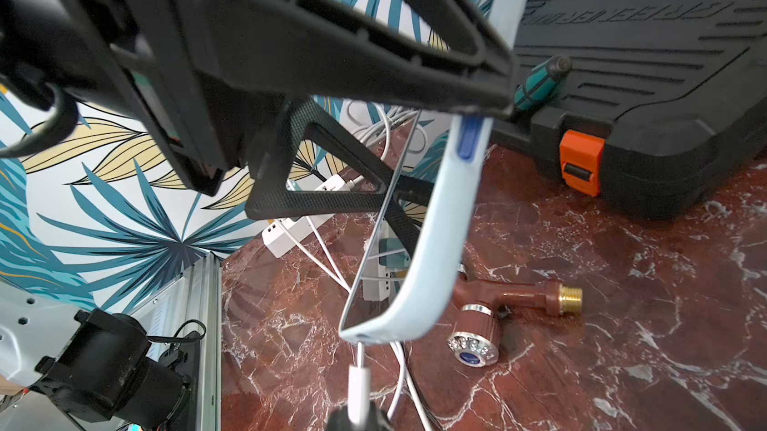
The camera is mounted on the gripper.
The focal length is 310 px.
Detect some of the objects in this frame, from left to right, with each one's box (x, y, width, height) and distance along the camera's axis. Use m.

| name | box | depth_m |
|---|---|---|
| brown faucet valve | [448, 274, 134, 93] | 0.228 |
| teal screwdriver | [509, 55, 63, 66] | 0.275 |

